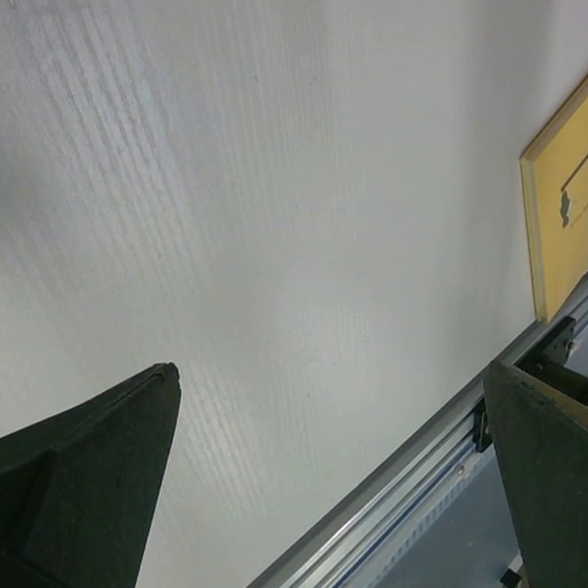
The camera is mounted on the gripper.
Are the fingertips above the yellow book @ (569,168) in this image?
No

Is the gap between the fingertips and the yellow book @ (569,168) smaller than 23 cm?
No

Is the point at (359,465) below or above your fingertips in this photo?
Below

